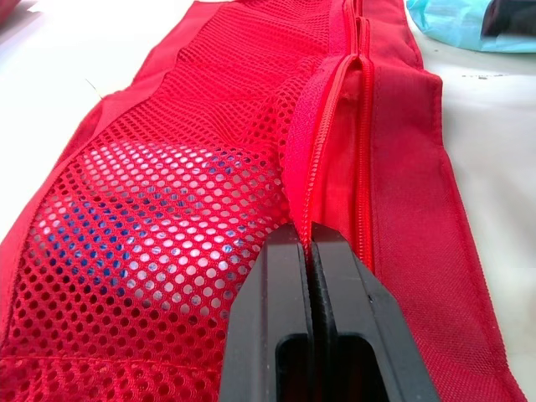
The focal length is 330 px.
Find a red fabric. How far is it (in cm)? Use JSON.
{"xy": [231, 138], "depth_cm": 13.6}
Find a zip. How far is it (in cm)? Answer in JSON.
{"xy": [358, 45], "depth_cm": 17.3}
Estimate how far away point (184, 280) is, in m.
0.094
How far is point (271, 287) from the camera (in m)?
0.065
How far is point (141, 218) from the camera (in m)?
0.108
